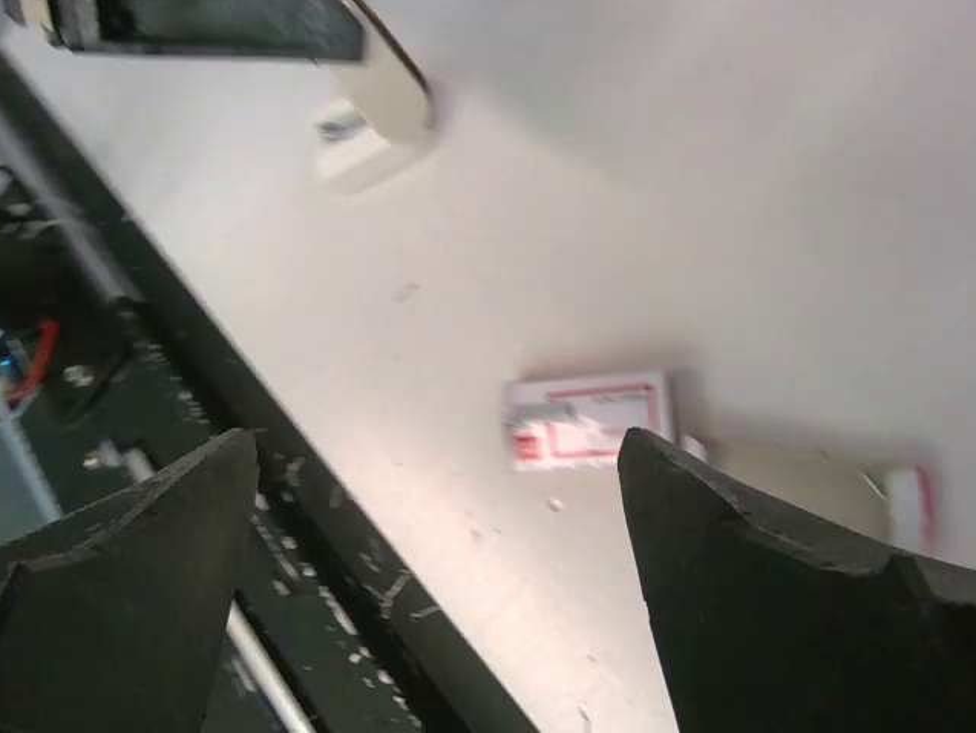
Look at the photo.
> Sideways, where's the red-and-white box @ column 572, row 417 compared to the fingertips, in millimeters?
Maybe 53 mm to the right.
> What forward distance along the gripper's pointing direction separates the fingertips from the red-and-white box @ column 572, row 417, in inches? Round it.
3 in more.
